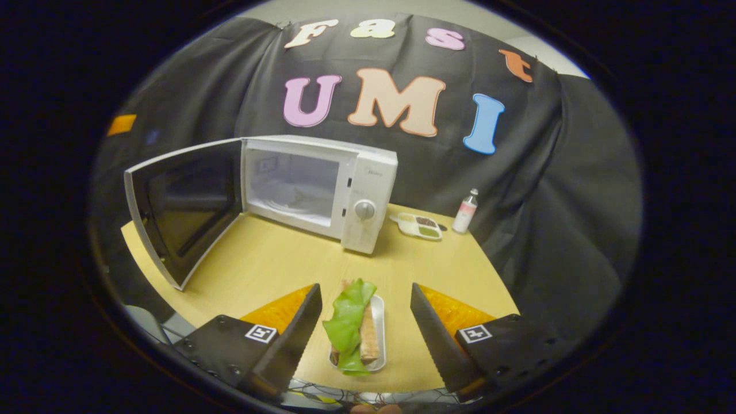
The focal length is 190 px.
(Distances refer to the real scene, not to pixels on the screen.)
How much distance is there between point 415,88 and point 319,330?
0.886 meters

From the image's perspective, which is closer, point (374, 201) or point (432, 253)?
point (374, 201)

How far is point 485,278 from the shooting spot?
1.329 ft

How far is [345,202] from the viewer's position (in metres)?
0.413

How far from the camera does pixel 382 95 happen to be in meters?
0.608

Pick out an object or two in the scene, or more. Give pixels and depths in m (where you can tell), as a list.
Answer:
- small bottle (465, 211): 0.603 m
- light wooden table (270, 267): 0.320 m
- white microwave (368, 172): 0.345 m
- sandwich (353, 325)
- small white tray (379, 328)

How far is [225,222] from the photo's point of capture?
0.364m

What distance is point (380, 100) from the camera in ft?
2.036

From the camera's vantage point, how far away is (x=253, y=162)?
0.408 m

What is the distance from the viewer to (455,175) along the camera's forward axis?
70.2cm

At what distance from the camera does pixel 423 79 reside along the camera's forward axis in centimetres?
54.6

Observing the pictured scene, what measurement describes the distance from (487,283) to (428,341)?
42.8 cm

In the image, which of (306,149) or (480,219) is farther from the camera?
(480,219)

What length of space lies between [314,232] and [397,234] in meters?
0.248

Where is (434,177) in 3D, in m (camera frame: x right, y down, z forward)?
(0.272, -0.156, 0.723)

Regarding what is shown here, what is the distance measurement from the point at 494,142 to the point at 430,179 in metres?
0.358

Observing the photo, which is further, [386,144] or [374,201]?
[386,144]

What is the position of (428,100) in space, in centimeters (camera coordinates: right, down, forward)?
(23.6, -50.2, 58.7)
